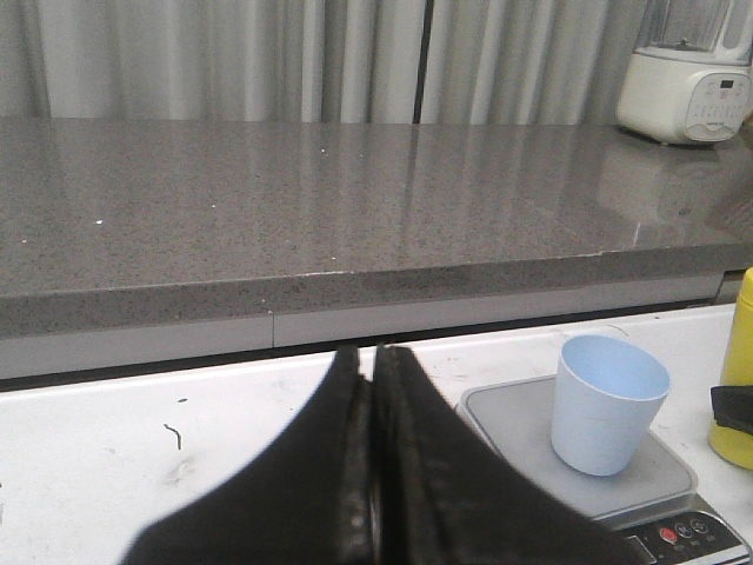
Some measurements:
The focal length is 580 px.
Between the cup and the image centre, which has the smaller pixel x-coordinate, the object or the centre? the centre
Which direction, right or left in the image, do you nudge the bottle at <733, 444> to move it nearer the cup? left
